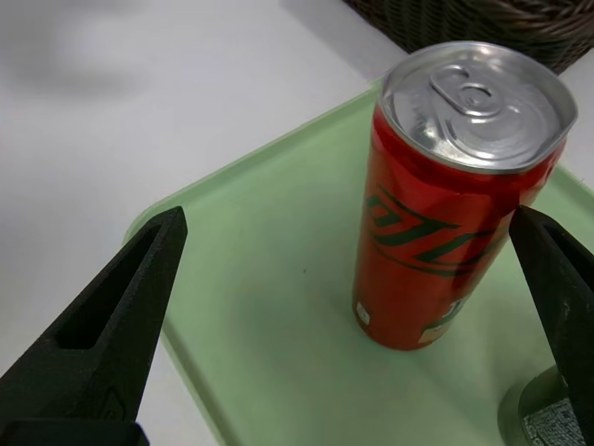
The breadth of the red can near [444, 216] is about 5 cm.
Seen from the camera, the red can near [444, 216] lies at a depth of 13 cm.
